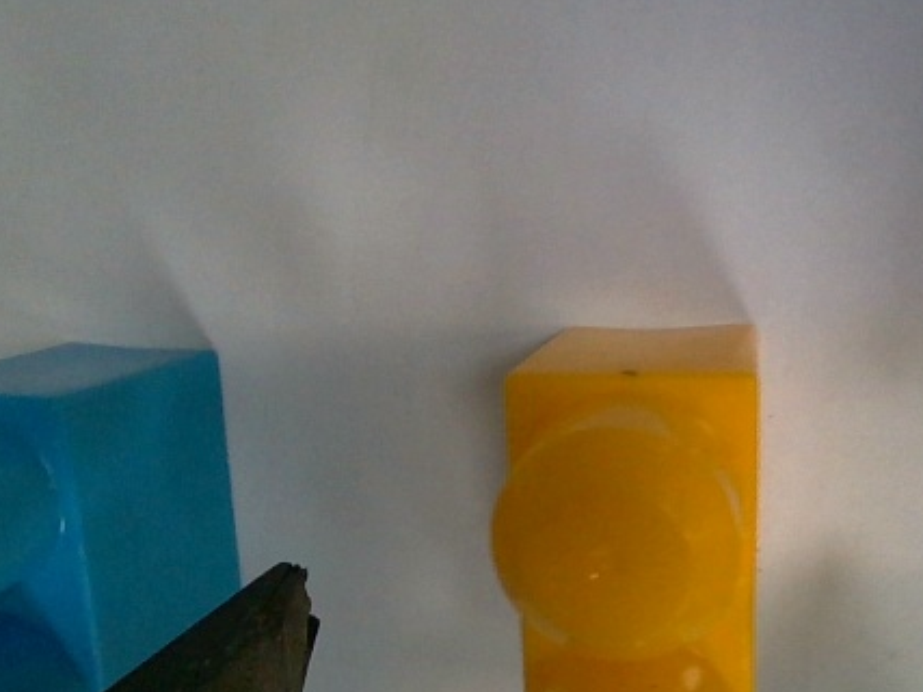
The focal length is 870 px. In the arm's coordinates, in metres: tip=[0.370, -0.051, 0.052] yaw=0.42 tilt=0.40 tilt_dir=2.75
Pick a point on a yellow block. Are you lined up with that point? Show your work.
Yellow block: pixel (630, 613)
Going straight down, the gripper lands at: (661, 597)
Gap right in the image: about -0.003 m
Gap up in the image: about 0.000 m
Image right, in the arm's axes = (cos(yaw), sin(yaw)) = (cos(0.42), sin(0.42)) = (0.913, 0.408)
Image up, in the arm's axes = (-sin(yaw), cos(yaw)) = (-0.408, 0.913)
Move = gap right * image right + gap up * image up = -0.003 * (0.913, 0.408) + 0.000 * (-0.408, 0.913) = (-0.003, -0.001) m
Goal = tip + move = (0.370, -0.051) + (-0.003, -0.001) = (0.367, -0.052) m
Distance to move = sqrt((-0.003)^2 + (-0.001)^2) = 0.003 m
Lined up (within 0.02 m)? 0.003 < 0.02, so yes
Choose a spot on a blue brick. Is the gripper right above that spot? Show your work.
Blue brick: pixel (35, 537)
Going straight down, the gripper lands at: (661, 597)
Gap right in the image: about -0.092 m
Gap up in the image: about -0.003 m
Image right, in the arm's axes = (cos(yaw), sin(yaw)) = (cos(0.42), sin(0.42)) = (0.913, 0.408)
Image up, in the arm's axes = (-sin(yaw), cos(yaw)) = (-0.408, 0.913)
Move = gap right * image right + gap up * image up = -0.092 * (0.913, 0.408) + (-0.003) * (-0.408, 0.913) = (-0.083, -0.040) m
Goal = tip + move = (0.370, -0.051) + (-0.083, -0.040) = (0.287, -0.091) m
Distance to move = sqrt((-0.083)^2 + (-0.040)^2) = 0.092 m
Lined up (within 0.02 m)? 0.092 >= 0.02, so no
